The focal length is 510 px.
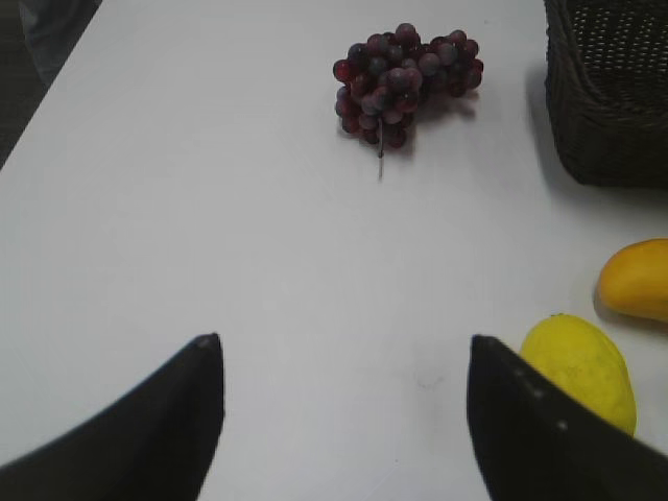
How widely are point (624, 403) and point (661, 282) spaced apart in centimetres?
10.7

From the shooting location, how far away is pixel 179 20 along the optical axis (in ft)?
2.034

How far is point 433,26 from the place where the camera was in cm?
60.2

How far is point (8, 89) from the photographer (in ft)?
5.884

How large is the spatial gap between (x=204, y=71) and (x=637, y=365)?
0.481 meters

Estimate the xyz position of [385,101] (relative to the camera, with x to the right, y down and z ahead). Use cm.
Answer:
(4.4, -11.3, 44.1)

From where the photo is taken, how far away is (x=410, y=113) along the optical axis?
48.2 cm

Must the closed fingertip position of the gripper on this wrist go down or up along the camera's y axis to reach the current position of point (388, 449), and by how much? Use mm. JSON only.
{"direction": "down", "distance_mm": 102}

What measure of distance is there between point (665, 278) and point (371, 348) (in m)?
0.203

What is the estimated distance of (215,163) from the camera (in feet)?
1.548

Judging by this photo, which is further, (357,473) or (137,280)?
(137,280)

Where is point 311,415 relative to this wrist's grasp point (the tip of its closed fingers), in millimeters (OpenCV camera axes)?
(-17, 86, 212)

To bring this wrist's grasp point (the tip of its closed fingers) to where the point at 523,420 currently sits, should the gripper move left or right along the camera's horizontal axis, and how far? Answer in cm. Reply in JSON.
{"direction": "right", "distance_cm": 3.0}

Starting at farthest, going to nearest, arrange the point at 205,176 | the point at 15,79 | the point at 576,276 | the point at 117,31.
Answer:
the point at 15,79 > the point at 117,31 > the point at 205,176 > the point at 576,276

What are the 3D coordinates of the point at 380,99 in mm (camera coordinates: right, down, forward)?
(39, -114, 438)

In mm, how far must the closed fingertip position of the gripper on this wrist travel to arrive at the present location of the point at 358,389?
234

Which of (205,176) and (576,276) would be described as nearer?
(576,276)

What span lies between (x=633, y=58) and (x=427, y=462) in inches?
16.83

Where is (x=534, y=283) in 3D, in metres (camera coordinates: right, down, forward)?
(0.152, 0.038, 0.390)

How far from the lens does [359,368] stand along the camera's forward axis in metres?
0.352

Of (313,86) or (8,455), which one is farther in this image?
(313,86)

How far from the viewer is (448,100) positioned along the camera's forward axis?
1.711ft

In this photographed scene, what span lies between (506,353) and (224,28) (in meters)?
0.589

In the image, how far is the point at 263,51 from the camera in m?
0.577

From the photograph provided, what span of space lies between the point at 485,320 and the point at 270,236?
0.588 ft

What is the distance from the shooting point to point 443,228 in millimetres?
423

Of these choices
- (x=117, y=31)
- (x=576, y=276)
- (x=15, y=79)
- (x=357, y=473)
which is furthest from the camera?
(x=15, y=79)
